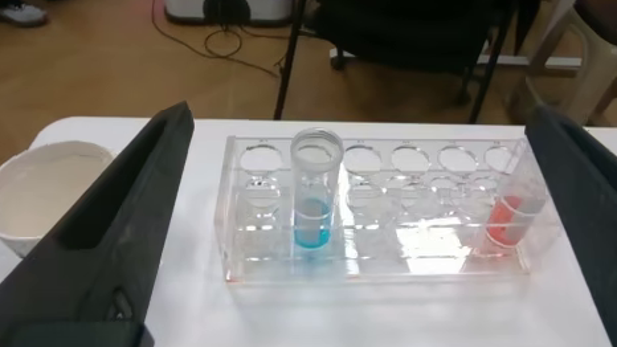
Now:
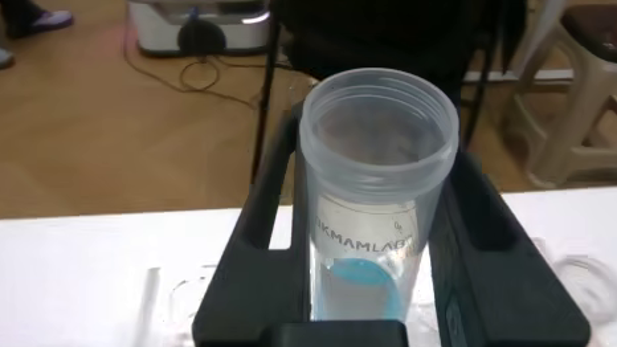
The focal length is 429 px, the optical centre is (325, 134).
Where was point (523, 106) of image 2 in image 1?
[533, 87]
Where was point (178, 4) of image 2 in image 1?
out of view
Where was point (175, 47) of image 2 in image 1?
[201, 14]
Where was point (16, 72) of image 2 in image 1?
[50, 30]
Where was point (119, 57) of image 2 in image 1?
[148, 22]
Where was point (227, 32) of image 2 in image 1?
[251, 3]
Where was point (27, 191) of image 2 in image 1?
hidden
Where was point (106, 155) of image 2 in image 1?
[135, 111]
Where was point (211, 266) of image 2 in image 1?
[264, 158]
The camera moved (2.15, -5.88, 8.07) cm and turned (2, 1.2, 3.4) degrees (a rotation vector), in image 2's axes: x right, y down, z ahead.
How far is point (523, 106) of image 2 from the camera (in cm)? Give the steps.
Same point in image 1: (533, 87)
Lens distortion: small
Corrected for the turn = (533, 87) rotated by (-2, -1.2, -3.4) degrees = (519, 91)
Disparity in y = 91 - 106 = -15 px
Pixels from centre = 91 - 134 = -43 px
Depth = (focal length × move down - pixels from centre × move ahead) / disparity = (429 × (-5.88) - (-43) × 8.07) / (-15) = (-2522.52 - (-347.01)) / (-15) = -2175.51 / (-15) = 145.0 cm
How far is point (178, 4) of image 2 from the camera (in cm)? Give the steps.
Same point in image 1: out of view, so can't triangulate
Estimated depth ≈ 170.2 cm
